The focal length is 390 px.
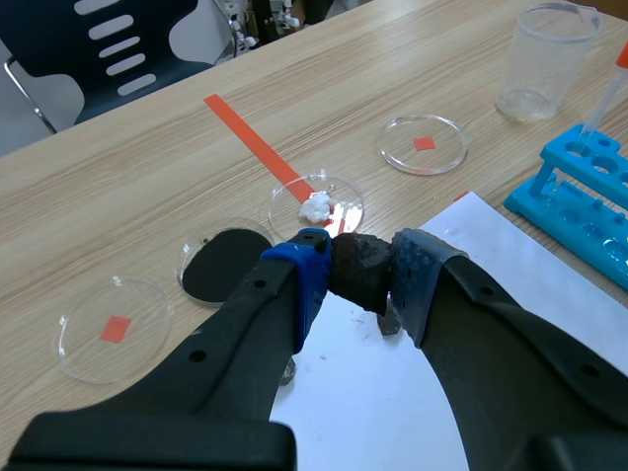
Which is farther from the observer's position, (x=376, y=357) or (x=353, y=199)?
(x=353, y=199)

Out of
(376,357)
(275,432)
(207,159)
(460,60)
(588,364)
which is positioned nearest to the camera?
(275,432)

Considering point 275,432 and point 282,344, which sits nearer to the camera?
point 275,432

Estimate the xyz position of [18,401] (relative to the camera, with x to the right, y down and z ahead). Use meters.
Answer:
(-0.216, 0.121, 0.280)

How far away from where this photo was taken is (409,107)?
45.6 centimetres

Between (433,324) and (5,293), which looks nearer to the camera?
(433,324)

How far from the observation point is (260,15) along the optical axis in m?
1.824

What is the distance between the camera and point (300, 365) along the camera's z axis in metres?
0.280

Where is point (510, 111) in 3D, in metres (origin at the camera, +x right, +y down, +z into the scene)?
(0.216, -0.138, 0.427)

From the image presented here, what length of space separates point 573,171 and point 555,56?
0.147m

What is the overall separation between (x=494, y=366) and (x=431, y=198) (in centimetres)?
29.6

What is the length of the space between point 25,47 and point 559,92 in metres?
1.001

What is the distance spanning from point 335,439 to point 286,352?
168 mm

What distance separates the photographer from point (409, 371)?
0.272 m

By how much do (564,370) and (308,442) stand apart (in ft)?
0.709

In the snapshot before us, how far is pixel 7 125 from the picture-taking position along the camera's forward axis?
1146 millimetres

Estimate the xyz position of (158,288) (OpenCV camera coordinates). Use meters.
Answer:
(-0.132, 0.045, 0.330)

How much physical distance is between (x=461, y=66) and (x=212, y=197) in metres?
0.359

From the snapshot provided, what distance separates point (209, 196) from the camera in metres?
0.391

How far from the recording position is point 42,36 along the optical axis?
0.839 m

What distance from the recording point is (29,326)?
1.040ft

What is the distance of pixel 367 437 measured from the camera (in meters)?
0.249

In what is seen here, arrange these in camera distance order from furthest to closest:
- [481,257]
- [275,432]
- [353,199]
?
[353,199], [481,257], [275,432]
